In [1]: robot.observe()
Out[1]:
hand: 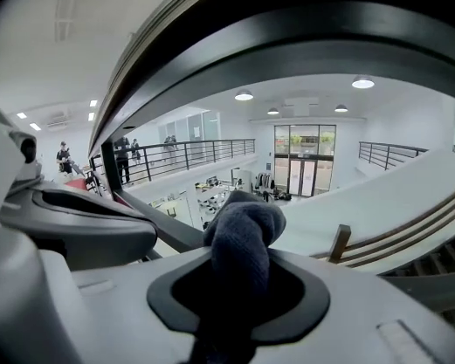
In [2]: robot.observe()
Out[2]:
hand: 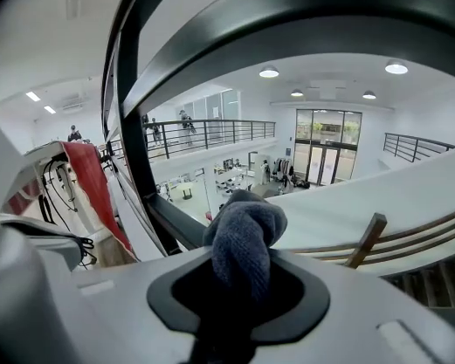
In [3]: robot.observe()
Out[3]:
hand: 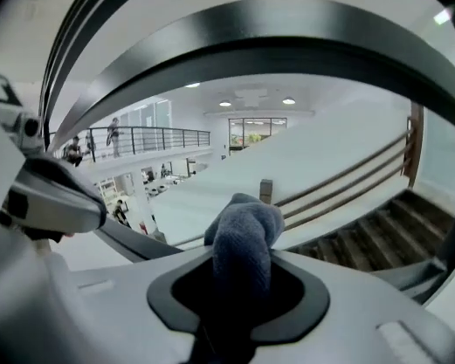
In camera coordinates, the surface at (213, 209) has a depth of 1.90 meters.
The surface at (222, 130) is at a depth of 7.55 meters.
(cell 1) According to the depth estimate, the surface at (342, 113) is 4.43 meters from the camera.
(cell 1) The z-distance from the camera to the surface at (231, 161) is 5.51 meters.
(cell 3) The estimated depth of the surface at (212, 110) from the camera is 6.93 meters.
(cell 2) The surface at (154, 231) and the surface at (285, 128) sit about 7.77 meters from each other.
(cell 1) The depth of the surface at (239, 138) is 6.58 meters.
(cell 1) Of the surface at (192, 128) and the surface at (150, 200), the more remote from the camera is the surface at (192, 128).
